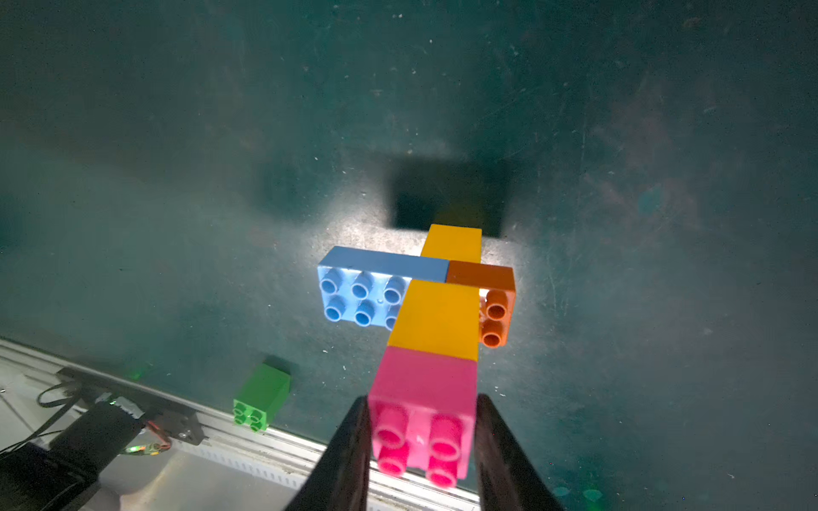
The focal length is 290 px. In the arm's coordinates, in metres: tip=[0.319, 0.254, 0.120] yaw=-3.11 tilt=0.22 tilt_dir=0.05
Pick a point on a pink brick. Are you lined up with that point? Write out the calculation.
Pink brick: pixel (419, 424)
Spot straight below the gripper: (415, 415)
Offset right in the image ≈ 0.003 m
Offset up in the image ≈ 0.005 m (measured parallel to the ground, though from here the point appears below the landing spot)
Image right, in the arm's axes = (cos(yaw), sin(yaw)) = (cos(-3.11), sin(-3.11)) = (-1.000, -0.032)
Image up, in the arm's axes = (-sin(yaw), cos(yaw)) = (0.032, -1.000)
Move = offset right · image right + offset up · image up = 0.003 · (-1.000, -0.032) + 0.005 · (0.032, -1.000) = (-0.003, -0.005) m
Goal = tip + move = (0.319, 0.254) + (-0.003, -0.005) = (0.316, 0.249) m
Distance to move = √((-0.003)² + (-0.005)²) = 0.006 m
Lined up (within 0.02 m)? 0.006 < 0.02, so yes
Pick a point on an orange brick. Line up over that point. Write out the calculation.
Orange brick: pixel (496, 305)
Spot straight below the gripper: (415, 415)
Offset right in the image ≈ 0.027 m
Offset up in the image ≈ 0.007 m
Image right, in the arm's axes = (cos(yaw), sin(yaw)) = (cos(-3.11), sin(-3.11)) = (-1.000, -0.032)
Image up, in the arm's axes = (-sin(yaw), cos(yaw)) = (0.032, -1.000)
Move = offset right · image right + offset up · image up = 0.027 · (-1.000, -0.032) + 0.007 · (0.032, -1.000) = (-0.027, -0.008) m
Goal = tip + move = (0.319, 0.254) + (-0.027, -0.008) = (0.292, 0.246) m
Distance to move = √((-0.027)² + (-0.008)²) = 0.028 m
Already lined up (within 0.02 m)? 0.028 ≥ 0.02, so no
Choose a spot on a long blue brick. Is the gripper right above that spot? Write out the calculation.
Long blue brick: pixel (364, 291)
Spot straight below the gripper: (415, 415)
Offset right in the image ≈ -0.037 m
Offset up in the image ≈ 0.007 m
Image right, in the arm's axes = (cos(yaw), sin(yaw)) = (cos(-3.11), sin(-3.11)) = (-1.000, -0.032)
Image up, in the arm's axes = (-sin(yaw), cos(yaw)) = (0.032, -1.000)
Move = offset right · image right + offset up · image up = -0.037 · (-1.000, -0.032) + 0.007 · (0.032, -1.000) = (0.037, -0.006) m
Goal = tip + move = (0.319, 0.254) + (0.037, -0.006) = (0.356, 0.248) m
Distance to move = √(0.037² + (-0.006)²) = 0.037 m
Lined up (within 0.02 m)? 0.037 ≥ 0.02, so no
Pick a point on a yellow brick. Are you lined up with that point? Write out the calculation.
Yellow brick: pixel (435, 319)
Spot straight below the gripper: (415, 415)
Offset right in the image ≈ 0.001 m
Offset up in the image ≈ 0.015 m
Image right, in the arm's axes = (cos(yaw), sin(yaw)) = (cos(-3.11), sin(-3.11)) = (-1.000, -0.032)
Image up, in the arm's axes = (-sin(yaw), cos(yaw)) = (0.032, -1.000)
Move = offset right · image right + offset up · image up = 0.001 · (-1.000, -0.032) + 0.015 · (0.032, -1.000) = (-0.001, -0.015) m
Goal = tip + move = (0.319, 0.254) + (-0.001, -0.015) = (0.318, 0.239) m
Distance to move = √((-0.001)² + (-0.015)²) = 0.015 m
Lined up (within 0.02 m)? 0.015 < 0.02, so yes
